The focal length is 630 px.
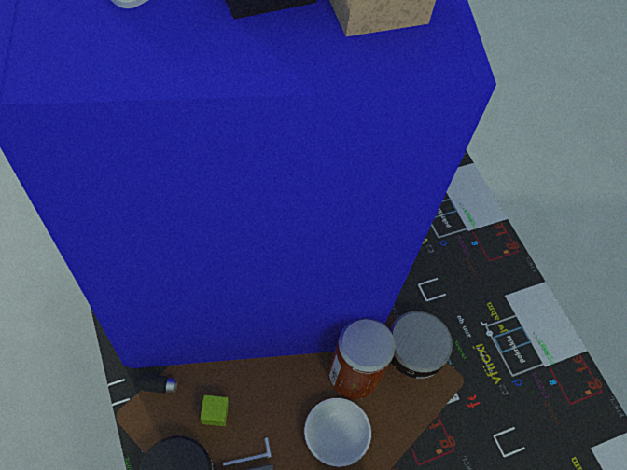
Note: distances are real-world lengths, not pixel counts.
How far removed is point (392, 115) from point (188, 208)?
0.593ft

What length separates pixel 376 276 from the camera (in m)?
0.654

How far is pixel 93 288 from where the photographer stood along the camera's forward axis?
0.605m

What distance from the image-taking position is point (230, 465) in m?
0.760

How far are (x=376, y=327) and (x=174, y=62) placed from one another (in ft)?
1.405

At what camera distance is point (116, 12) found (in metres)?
0.427

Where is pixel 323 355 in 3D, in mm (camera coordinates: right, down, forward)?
(13, 162, 842)

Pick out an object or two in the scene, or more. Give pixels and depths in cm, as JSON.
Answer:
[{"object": "can", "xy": [361, 357], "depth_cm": 71.7}, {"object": "plug", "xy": [158, 383], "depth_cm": 78.5}, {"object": "block", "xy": [215, 410], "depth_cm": 76.6}]

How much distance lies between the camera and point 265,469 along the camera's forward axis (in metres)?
0.738

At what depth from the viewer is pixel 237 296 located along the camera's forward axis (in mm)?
657

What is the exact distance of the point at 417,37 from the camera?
1.436ft

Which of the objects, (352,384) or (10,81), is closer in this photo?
(10,81)

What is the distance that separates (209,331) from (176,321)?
0.166 feet

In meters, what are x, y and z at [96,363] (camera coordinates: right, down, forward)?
(-0.540, 0.320, 1.566)

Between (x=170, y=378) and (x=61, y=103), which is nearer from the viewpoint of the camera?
(x=61, y=103)

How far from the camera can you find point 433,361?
0.813 metres

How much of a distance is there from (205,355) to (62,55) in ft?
1.584

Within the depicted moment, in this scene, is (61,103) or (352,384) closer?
(61,103)
